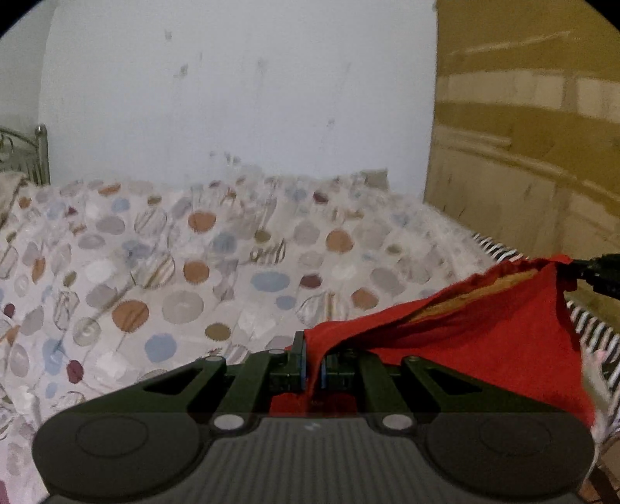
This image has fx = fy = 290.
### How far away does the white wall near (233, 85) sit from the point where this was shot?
about 117.2 cm

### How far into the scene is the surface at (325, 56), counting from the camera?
about 117.9 cm

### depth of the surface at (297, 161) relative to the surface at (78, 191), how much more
about 86.4 cm

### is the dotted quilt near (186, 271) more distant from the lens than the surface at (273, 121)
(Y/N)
N

